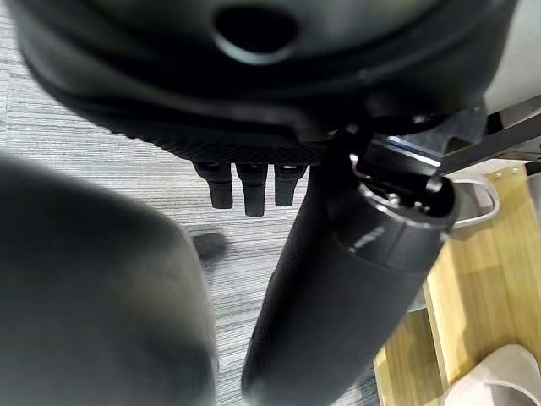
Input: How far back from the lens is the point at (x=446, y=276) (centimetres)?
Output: 44.9 cm, roughly.
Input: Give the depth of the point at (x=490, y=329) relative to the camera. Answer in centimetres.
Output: Close to 46.0 cm.
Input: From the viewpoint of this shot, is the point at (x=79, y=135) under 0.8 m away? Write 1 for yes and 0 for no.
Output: 1
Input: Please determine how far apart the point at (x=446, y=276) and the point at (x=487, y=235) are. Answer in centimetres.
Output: The distance is about 13.6 cm.
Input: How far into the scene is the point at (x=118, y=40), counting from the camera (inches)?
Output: It's roughly 1.7 in from the lens.
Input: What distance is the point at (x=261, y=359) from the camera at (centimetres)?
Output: It's roughly 8.8 cm from the lens.
